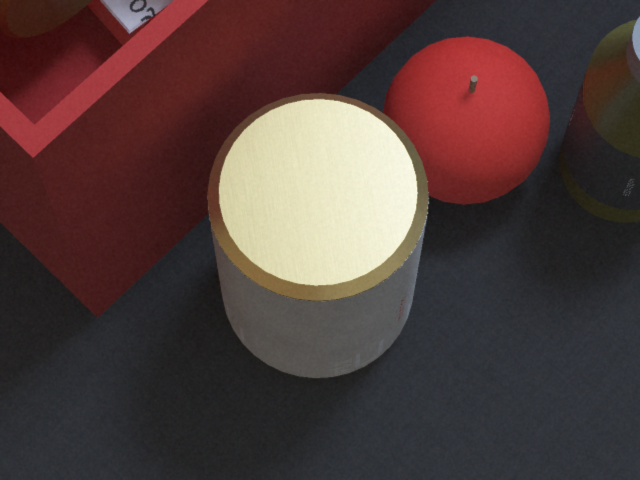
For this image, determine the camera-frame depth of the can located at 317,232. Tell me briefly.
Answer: About 0.600 m from the camera.
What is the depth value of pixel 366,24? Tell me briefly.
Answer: 0.700 m, roughly.
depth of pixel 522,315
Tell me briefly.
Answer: About 0.705 m.
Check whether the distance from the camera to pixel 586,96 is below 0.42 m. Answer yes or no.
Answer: no
